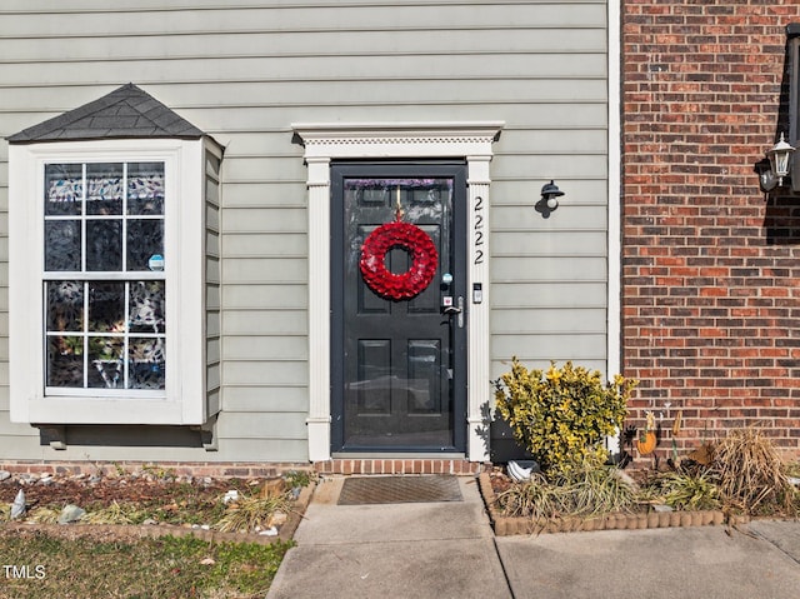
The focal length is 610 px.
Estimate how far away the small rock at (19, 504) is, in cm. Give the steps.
Edges: (20, 488), (18, 518)
Physical size ≈ 17.9 cm
Size in the image = √((20 - 18)² + (518 - 488)²) = 30 px
Distance = focal length × physical size / size in the image = 610 × 17.9 / 30 = 364.0 cm
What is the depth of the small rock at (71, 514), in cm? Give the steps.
Edges: (58, 517), (85, 513)
Physical size ≈ 16.2 cm
Size in the image = √((85 - 58)² + (517 - 513)²) = 27 px
Distance = focal length × physical size / size in the image = 610 × 16.2 / 27 = 366.0 cm
